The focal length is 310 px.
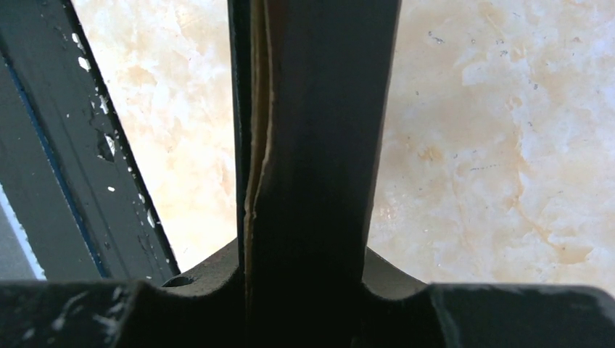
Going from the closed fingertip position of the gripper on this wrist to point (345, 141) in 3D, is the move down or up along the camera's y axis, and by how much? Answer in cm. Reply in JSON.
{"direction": "up", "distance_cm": 2.7}

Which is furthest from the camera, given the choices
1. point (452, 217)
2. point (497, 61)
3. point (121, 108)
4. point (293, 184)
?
point (121, 108)

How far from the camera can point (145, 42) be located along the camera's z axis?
0.221 meters

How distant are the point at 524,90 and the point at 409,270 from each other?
0.452 feet

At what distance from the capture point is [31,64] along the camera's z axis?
0.235 metres

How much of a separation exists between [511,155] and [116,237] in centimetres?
29.9

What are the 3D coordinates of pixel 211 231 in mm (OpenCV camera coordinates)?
(-74, 43, 242)

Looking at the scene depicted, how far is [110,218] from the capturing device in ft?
0.828

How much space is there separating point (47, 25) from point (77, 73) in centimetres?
3.9

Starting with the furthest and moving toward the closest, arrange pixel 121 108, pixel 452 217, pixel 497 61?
pixel 121 108, pixel 452 217, pixel 497 61

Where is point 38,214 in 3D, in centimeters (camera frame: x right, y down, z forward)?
(-22.3, 3.2, 25.7)

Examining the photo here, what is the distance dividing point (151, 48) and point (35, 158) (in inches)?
5.22

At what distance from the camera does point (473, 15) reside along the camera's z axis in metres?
0.186

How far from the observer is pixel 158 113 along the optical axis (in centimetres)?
23.0

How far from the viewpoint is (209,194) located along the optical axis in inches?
9.30

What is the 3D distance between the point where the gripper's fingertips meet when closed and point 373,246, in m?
0.095

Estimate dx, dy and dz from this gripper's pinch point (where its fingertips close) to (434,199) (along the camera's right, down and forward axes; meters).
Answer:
(0.089, -0.005, 0.062)

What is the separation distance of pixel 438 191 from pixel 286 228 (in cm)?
17.2

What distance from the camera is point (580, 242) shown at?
0.202 metres

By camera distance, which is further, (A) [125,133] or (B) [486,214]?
(A) [125,133]

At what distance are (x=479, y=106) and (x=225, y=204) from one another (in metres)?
0.185

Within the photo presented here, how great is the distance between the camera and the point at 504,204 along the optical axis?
0.671 feet

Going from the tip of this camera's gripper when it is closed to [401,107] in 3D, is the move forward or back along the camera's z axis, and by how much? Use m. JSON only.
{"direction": "forward", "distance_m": 0.054}

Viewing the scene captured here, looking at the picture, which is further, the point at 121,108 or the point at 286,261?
the point at 121,108

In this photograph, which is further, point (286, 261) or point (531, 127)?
point (531, 127)

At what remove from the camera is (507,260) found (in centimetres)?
21.1

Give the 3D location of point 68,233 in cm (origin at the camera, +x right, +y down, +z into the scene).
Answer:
(-19.8, 4.7, 25.6)
